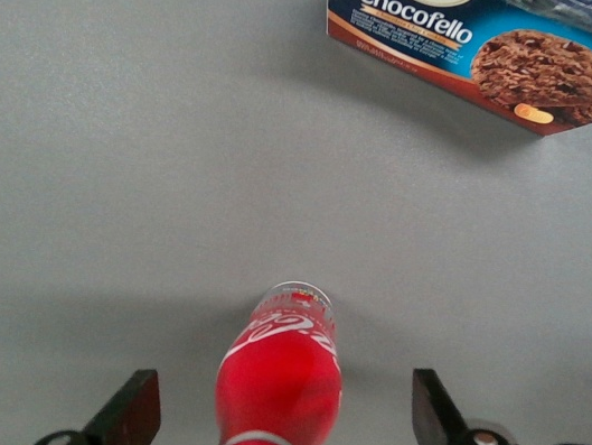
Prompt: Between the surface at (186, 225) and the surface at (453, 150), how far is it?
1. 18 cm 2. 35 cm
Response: 1.

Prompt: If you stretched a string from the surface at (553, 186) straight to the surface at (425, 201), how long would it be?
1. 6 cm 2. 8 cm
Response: 2.

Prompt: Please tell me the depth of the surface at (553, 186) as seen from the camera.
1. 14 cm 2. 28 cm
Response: 2.

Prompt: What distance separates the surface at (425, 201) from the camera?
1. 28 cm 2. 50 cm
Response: 1.

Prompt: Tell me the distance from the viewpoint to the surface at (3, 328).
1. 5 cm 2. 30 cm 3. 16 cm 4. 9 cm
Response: 2.

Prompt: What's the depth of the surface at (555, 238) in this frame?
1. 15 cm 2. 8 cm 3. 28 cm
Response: 3.

